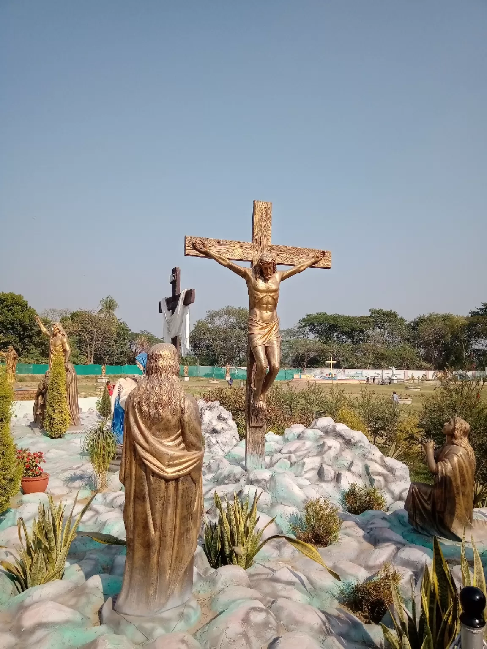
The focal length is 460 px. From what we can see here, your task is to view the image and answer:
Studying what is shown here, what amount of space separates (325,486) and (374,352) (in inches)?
2162

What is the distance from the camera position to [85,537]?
5078 mm

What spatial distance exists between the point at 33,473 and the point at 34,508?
96cm

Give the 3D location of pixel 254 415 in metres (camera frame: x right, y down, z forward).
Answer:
(0.17, 1.39, 7.07)

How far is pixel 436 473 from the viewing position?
16.7 feet

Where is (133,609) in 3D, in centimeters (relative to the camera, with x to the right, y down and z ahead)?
(-80, 208, 336)

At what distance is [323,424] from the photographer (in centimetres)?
882

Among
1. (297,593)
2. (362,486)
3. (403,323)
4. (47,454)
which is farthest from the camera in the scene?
(403,323)

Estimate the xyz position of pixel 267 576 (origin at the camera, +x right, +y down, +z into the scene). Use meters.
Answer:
(0.23, 2.39, 4.37)

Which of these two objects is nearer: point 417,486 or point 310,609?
point 310,609

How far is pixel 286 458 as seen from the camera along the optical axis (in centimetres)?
762

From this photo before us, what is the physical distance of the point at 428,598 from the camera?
10.2 feet

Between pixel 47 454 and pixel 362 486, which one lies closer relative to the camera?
pixel 362 486

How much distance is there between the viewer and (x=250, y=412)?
7105 mm

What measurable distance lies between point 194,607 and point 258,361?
368 cm

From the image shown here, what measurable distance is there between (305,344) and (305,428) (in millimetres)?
52620

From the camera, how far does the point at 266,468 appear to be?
7156mm

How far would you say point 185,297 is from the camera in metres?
8.25

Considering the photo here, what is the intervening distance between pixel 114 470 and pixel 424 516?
5.07m

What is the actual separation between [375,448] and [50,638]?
626 centimetres

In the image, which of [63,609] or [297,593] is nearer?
[63,609]

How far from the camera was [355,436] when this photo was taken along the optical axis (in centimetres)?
831

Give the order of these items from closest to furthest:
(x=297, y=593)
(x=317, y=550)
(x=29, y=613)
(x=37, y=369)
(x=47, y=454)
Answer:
(x=29, y=613) < (x=297, y=593) < (x=317, y=550) < (x=47, y=454) < (x=37, y=369)
